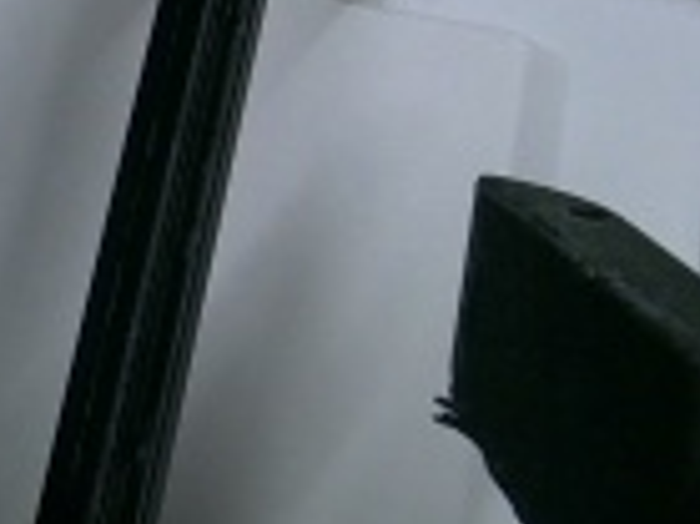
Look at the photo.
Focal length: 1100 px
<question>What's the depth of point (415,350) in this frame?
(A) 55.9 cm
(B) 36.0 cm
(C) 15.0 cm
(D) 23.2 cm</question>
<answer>C</answer>
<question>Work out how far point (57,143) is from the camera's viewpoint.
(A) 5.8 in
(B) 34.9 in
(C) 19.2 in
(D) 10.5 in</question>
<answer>A</answer>
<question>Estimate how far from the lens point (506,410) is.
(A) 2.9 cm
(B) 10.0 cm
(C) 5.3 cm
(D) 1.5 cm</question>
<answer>B</answer>
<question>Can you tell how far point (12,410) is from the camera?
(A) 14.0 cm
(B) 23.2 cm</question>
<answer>A</answer>
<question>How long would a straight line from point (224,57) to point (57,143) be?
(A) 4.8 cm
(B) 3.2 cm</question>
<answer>A</answer>
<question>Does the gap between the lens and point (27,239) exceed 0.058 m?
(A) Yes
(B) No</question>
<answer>A</answer>
